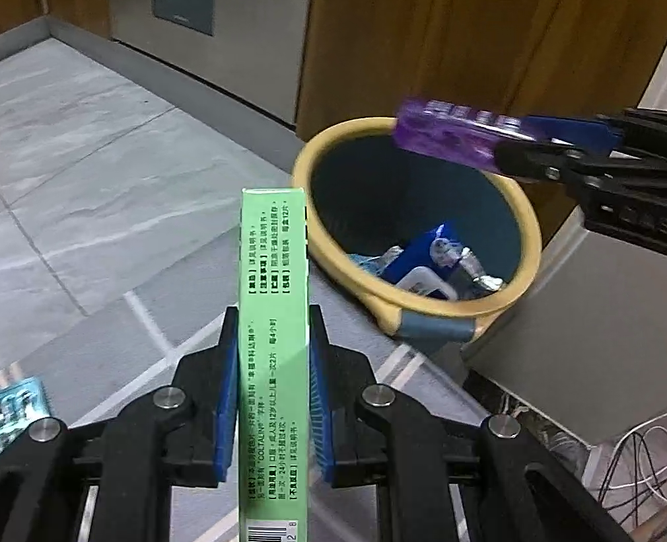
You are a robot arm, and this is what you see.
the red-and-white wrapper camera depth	Not in view.
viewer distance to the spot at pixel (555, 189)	0.454 m.
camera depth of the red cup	Not in view.
